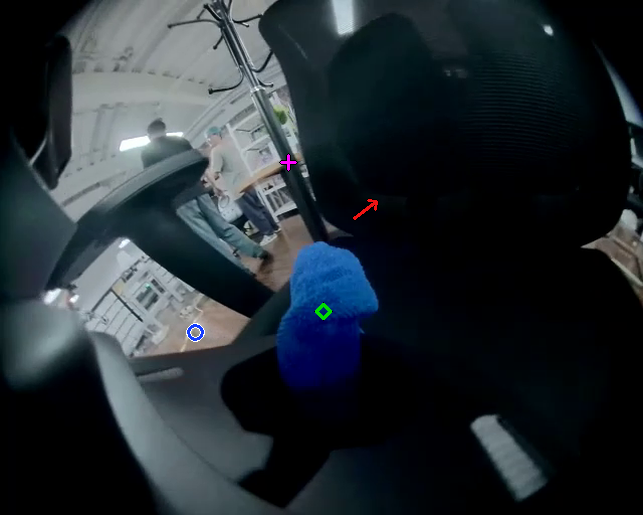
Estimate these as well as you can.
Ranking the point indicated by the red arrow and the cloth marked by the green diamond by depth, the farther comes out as the point indicated by the red arrow.
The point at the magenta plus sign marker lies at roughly 44.9 cm from the camera.
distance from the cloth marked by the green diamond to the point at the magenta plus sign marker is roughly 52.5 cm
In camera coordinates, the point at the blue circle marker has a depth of 113.1 cm.
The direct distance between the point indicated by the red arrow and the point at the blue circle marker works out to 180.4 cm.
